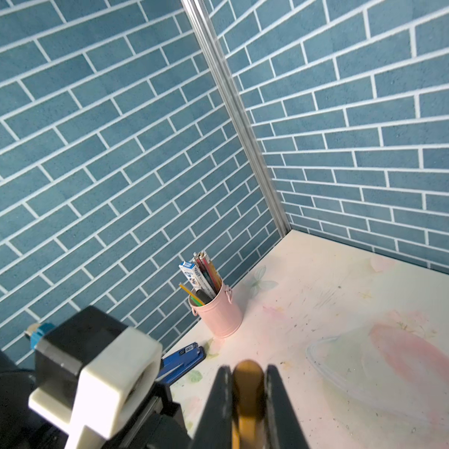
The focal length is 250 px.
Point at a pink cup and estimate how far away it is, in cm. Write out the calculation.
Position in the image: (222, 315)
Endpoints: (203, 320), (236, 304)
Apparent size = sqrt((236 - 203)**2 + (320 - 304)**2) = 37 px
Physical size ~ 8.6 cm
Depth = focal length * physical size / apparent size = 250 * 8.6 / 37 = 58.1 cm
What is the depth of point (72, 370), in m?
0.11
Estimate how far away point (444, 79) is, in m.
0.34
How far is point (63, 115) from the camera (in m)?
0.50
